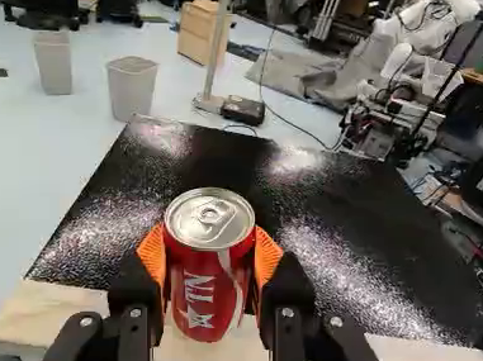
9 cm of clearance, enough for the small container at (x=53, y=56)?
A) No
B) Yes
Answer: A) No
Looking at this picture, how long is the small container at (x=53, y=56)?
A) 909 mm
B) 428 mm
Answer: B) 428 mm
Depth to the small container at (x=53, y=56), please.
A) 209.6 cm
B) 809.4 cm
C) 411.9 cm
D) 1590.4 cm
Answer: A) 209.6 cm
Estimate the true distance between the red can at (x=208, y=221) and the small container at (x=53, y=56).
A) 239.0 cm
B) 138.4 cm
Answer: A) 239.0 cm
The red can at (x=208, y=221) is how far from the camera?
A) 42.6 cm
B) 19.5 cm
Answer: B) 19.5 cm
